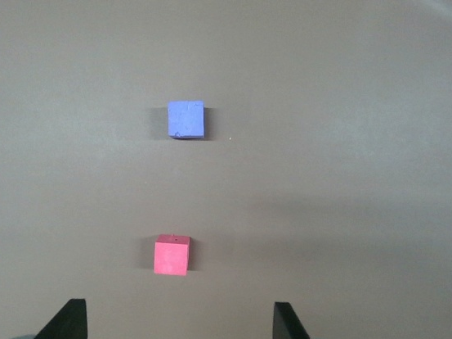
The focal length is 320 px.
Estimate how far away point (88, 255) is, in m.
0.639
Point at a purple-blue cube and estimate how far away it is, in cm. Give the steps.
Position in the image: (185, 120)
Opposite edges: (167, 119), (204, 119)
Apparent span = 204 - 167 = 37 px
True span: about 6.3 cm
Distance = focal length * true span / apparent span = 320 * 6.3 / 37 = 54.5 cm
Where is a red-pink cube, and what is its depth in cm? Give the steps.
Position in the image: (172, 255)
Opposite edges: (170, 275), (173, 235)
Apparent span = sqrt((173 - 170)^2 + (275 - 235)^2) = 40 px
True span: about 7.5 cm
Distance = focal length * true span / apparent span = 320 * 7.5 / 40 = 60.0 cm
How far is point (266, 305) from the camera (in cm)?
64.7
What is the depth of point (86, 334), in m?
0.158
